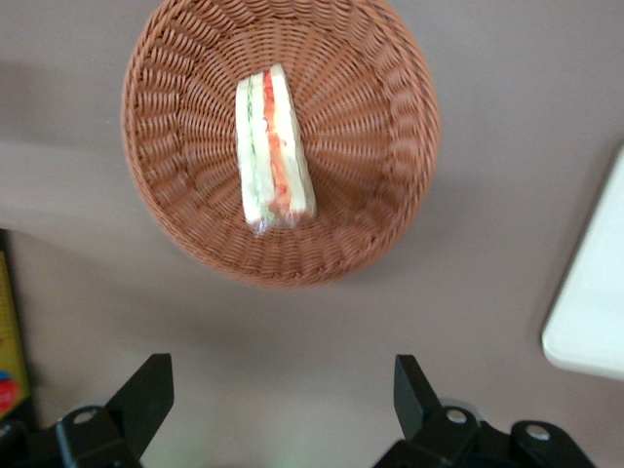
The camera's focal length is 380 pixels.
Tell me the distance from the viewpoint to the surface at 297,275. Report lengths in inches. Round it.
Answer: Maybe 16 in.
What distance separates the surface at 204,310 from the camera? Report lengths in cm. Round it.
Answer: It's about 48 cm away.
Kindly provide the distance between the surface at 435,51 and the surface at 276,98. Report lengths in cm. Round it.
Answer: Estimated: 16 cm.
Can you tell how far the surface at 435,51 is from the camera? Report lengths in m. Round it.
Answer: 0.35 m, roughly.
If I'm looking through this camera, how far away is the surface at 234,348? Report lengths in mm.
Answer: I'd say 496 mm.
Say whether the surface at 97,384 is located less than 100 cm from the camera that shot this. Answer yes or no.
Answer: yes
